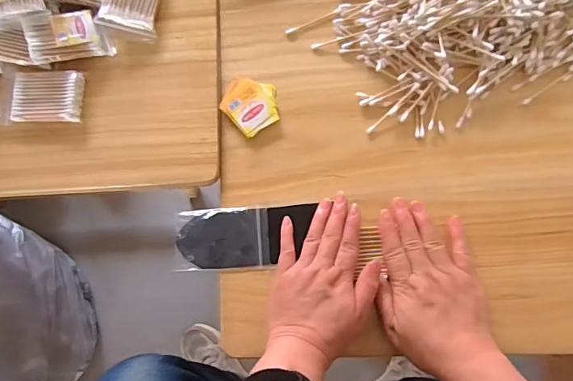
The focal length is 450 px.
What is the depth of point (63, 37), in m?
0.488
